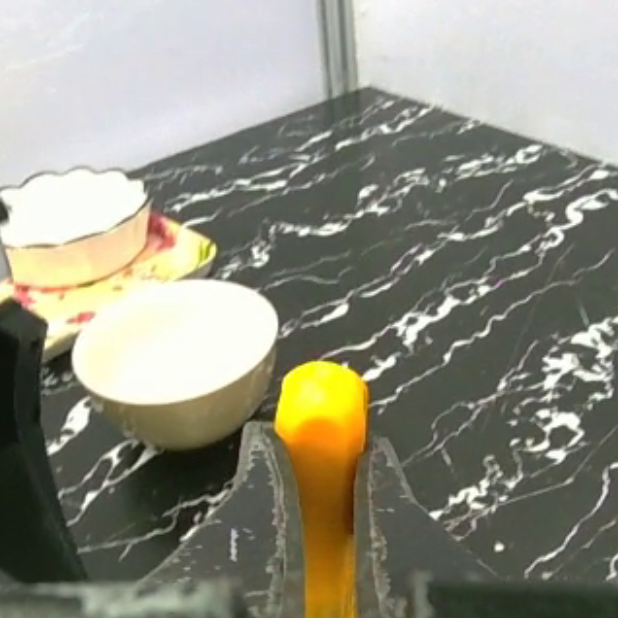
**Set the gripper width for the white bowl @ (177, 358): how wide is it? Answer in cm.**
The estimated width of the white bowl @ (177, 358) is 11.0 centimeters.

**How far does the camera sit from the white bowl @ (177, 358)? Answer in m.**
From the lens, the white bowl @ (177, 358) is about 0.467 meters away.

